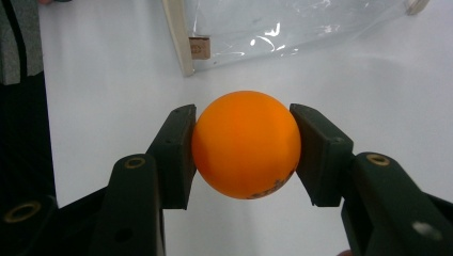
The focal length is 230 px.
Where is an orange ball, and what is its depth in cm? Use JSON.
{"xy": [246, 137], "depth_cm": 8.1}
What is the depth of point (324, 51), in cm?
24.0
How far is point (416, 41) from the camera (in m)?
0.233
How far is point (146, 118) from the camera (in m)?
0.247
